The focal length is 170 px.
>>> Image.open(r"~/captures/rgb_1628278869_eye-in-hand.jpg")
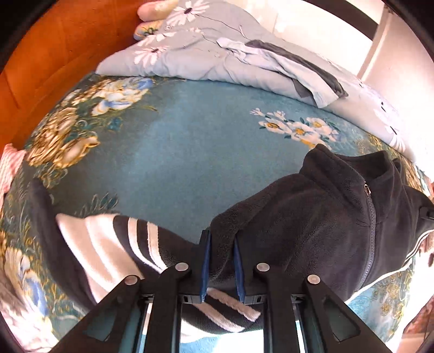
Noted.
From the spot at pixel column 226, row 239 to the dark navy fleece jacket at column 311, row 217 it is 8.3 cm.
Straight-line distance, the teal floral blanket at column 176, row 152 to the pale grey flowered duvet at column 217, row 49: 46.0 cm.
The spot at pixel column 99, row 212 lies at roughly 19.4 cm from the camera.
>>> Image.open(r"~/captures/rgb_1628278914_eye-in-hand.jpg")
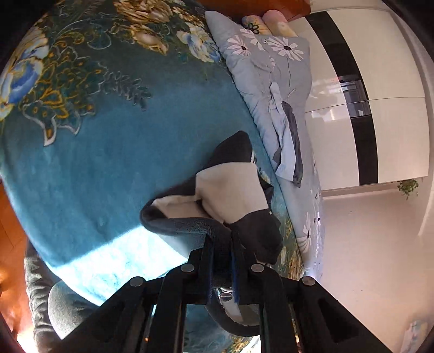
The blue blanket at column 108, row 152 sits 19.4 cm from the camera.
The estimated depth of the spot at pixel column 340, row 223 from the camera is 249.2 cm.
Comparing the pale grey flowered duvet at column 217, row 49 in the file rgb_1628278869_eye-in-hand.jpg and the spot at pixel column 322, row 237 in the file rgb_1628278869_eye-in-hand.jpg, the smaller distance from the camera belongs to the spot at pixel column 322, row 237 in the file rgb_1628278869_eye-in-hand.jpg.
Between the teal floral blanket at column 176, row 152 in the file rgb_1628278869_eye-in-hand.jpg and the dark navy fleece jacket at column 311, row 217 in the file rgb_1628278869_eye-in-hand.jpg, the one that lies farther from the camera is the teal floral blanket.
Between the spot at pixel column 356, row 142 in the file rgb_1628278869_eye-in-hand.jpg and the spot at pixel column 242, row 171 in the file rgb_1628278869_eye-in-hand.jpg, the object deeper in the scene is the spot at pixel column 356, row 142 in the file rgb_1628278869_eye-in-hand.jpg.
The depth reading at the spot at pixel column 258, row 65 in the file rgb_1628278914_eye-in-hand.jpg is 54.5 cm.
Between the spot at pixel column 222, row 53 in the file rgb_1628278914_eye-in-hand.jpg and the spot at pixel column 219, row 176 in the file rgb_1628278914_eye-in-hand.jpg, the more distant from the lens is the spot at pixel column 222, row 53 in the file rgb_1628278914_eye-in-hand.jpg.
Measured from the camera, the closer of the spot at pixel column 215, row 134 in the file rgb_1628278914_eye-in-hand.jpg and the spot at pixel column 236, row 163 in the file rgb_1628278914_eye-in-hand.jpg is the spot at pixel column 236, row 163 in the file rgb_1628278914_eye-in-hand.jpg.
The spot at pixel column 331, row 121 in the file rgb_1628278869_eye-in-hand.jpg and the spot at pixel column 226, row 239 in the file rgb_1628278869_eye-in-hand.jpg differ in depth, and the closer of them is the spot at pixel column 226, row 239 in the file rgb_1628278869_eye-in-hand.jpg.
